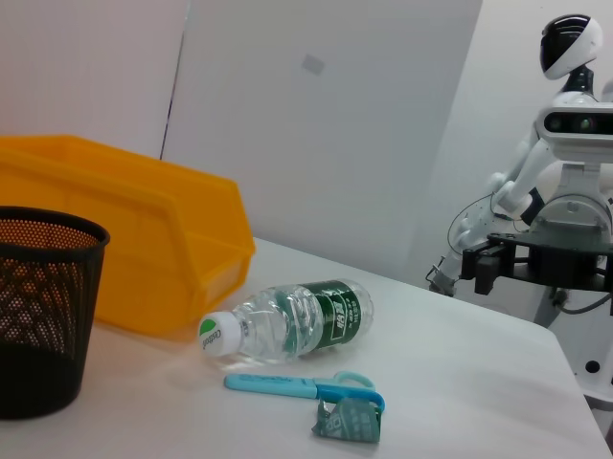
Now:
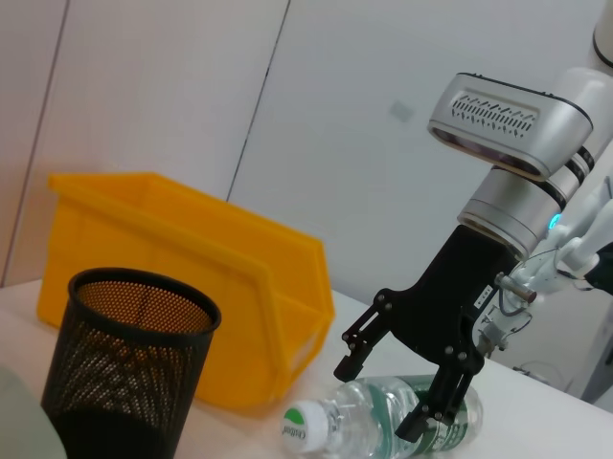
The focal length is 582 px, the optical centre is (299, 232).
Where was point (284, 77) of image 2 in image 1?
[200, 41]
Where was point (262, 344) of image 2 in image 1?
[177, 270]
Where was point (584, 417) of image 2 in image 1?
[499, 325]
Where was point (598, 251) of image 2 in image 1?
[530, 192]
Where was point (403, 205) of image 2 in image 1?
[325, 153]
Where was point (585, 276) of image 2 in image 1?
[521, 216]
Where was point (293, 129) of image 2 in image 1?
[214, 91]
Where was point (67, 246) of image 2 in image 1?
out of view
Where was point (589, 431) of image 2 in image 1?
[501, 335]
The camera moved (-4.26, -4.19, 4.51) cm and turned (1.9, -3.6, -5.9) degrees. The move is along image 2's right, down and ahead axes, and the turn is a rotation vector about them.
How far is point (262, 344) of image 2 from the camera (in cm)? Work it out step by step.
In image 1: (177, 270)
Lens distortion: small
Corrected for the turn = (177, 270) rotated by (-1.9, 3.6, 5.9) degrees = (210, 278)
Disparity in y = 278 − 344 = -66 px
Pixels from centre = 278 − 232 = 46 px
Depth = (focal length × move down − pixels from centre × move ahead) ÷ disparity = (582 × (-4.19) − 46 × 4.51) ÷ (-66) = (-2438.58 − 207.46) ÷ (-66) = -2646.04 ÷ (-66) = 40.1 cm
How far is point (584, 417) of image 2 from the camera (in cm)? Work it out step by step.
In image 1: (499, 325)
Lens distortion: small
Corrected for the turn = (499, 325) rotated by (-1.9, 3.6, 5.9) degrees = (530, 370)
Disparity in x = 530 − 584 = -54 px
Pixels from centre = 530 − 299 = 231 px
Depth = (focal length × move right − pixels from centre × move ahead) ÷ disparity = (582 × (-4.26) − 231 × 4.51) ÷ (-54) = (-2479.32 − 1041.81) ÷ (-54) = -3521.13 ÷ (-54) = 65.2 cm
